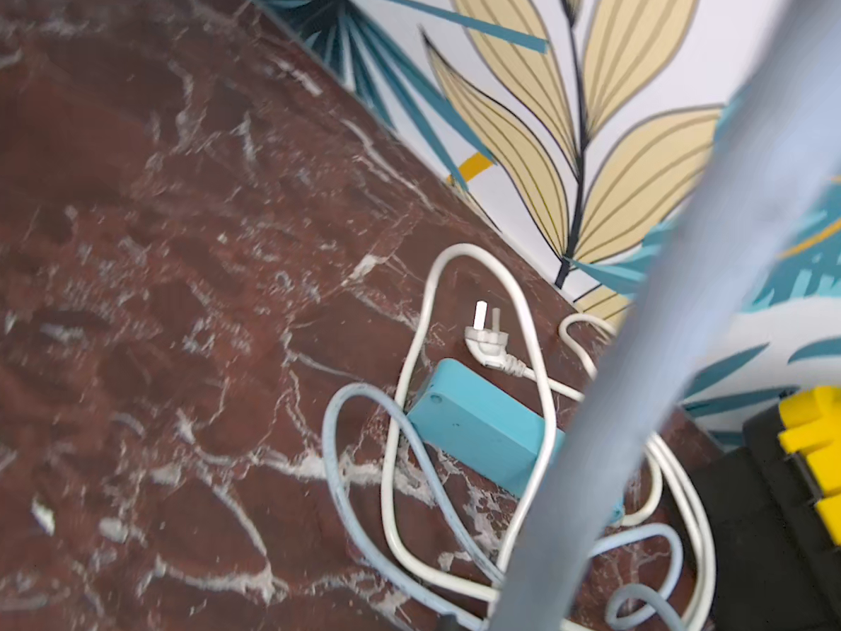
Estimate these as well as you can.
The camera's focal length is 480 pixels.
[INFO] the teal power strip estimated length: 0.085 metres
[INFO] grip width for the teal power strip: 0.056 metres
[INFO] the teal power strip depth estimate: 0.306 metres
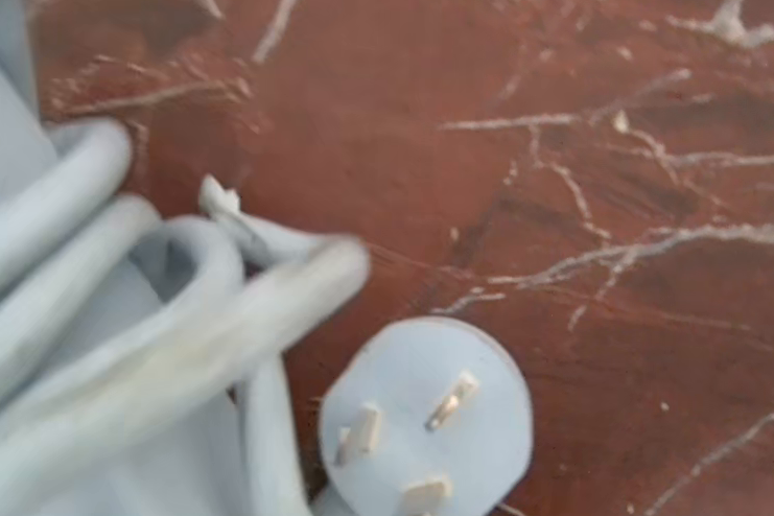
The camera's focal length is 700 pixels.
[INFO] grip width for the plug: 0.041 metres
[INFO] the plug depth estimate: 0.133 metres
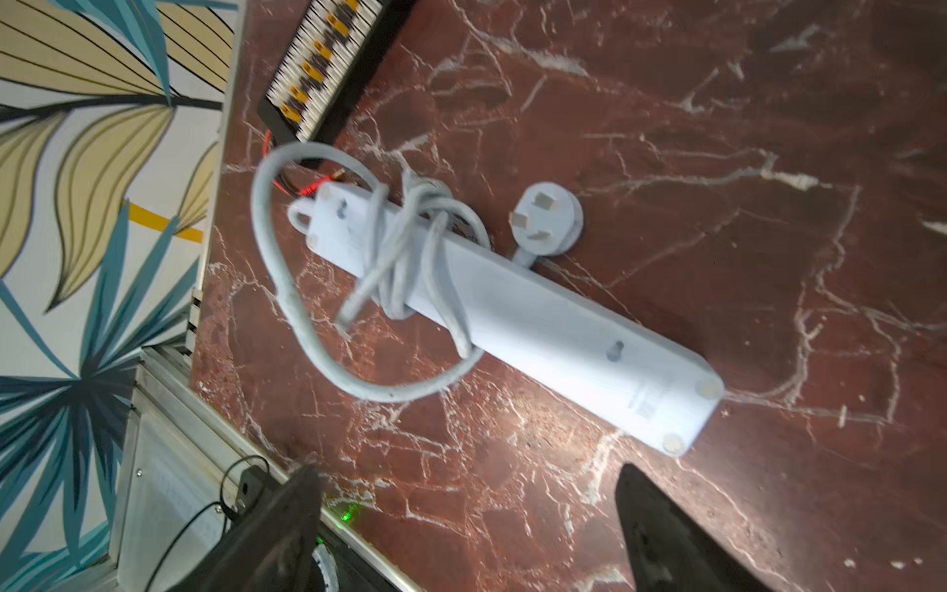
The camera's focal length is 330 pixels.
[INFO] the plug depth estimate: 0.175 metres
